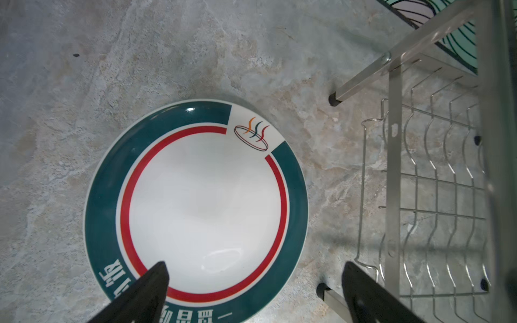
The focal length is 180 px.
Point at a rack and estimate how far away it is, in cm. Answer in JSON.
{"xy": [393, 173], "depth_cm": 15.9}
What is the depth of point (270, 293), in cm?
17.7
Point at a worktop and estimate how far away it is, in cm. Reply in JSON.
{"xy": [83, 83], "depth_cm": 17.1}
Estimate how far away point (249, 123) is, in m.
0.191
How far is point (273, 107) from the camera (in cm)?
22.3
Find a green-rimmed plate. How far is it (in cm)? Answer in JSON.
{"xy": [204, 201], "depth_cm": 18.4}
